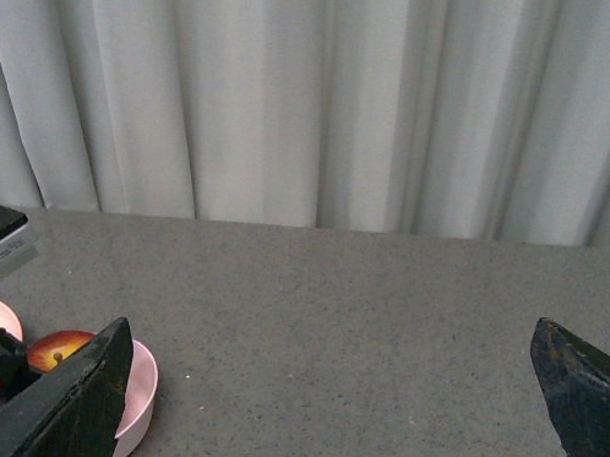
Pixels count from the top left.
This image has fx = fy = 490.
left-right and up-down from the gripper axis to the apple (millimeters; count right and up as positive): [-207, -238]
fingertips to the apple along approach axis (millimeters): 233
